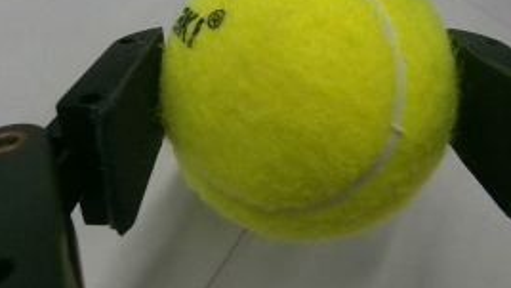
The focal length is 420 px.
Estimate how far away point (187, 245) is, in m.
0.12
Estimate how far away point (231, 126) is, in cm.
6.6
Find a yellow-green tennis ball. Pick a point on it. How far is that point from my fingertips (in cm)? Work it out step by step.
Where the fingertips would meet: pixel (294, 75), depth ≈ 10.8 cm
Yellow-green tennis ball: pixel (307, 75), depth ≈ 6.2 cm
Ahead = object depth − fingertip depth = 6.2 − 10.8 = -4.6 cm
Right of the fingertips ≈ 0.0 cm
Down from the fingertips ≈ 0.2 cm
Straight-line distance = √(ahead² + right² + down²) = √((-4.6)² + 0.0² + 0.2²) = 4.6 cm
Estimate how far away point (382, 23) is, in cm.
6.5
